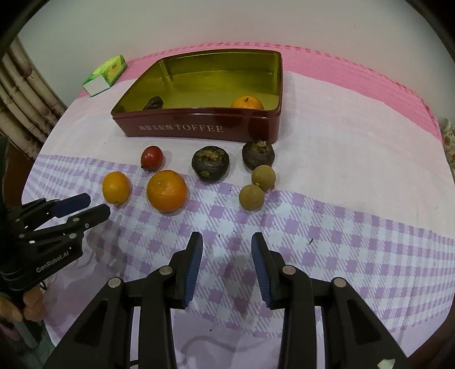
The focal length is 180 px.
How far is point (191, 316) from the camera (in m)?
0.133
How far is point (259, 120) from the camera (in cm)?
16.2
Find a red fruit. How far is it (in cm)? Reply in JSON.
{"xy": [152, 156], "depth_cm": 18.5}
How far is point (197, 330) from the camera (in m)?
0.126
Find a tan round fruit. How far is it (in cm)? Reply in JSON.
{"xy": [252, 195], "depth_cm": 15.2}
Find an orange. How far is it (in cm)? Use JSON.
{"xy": [166, 188], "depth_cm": 15.6}
